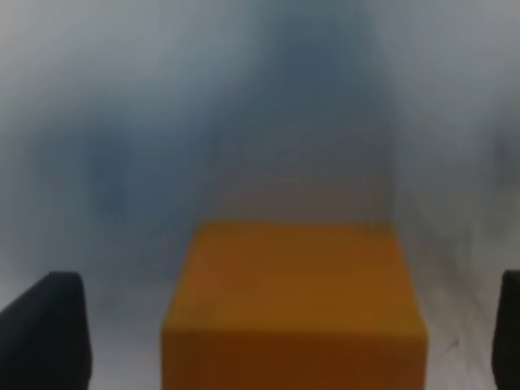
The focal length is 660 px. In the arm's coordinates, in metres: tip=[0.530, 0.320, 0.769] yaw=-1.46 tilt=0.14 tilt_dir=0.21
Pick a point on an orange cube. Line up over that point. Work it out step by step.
Orange cube: at (296, 304)
Going straight down, the gripper lands at: (299, 293)
Offset right in the picture ≈ -0.001 m
Offset up in the picture ≈ 0.006 m
Picture right, in the arm's axes = (cos(yaw), sin(yaw)) = (cos(-1.46), sin(-1.46)) = (0.111, -0.994)
Picture up, in the arm's axes = (-sin(yaw), cos(yaw)) = (0.994, 0.111)
Move = offset right × picture right + offset up × picture up = -0.001 × (0.111, -0.994) + 0.006 × (0.994, 0.111) = (0.006, 0.002) m
Target = tip + move = (0.530, 0.320) + (0.006, 0.002) = (0.536, 0.322) m
Distance to move = √(0.006² + 0.002²) = 0.006 m
Lined up before moving (within 0.02 m)? 0.006 < 0.02, so yes
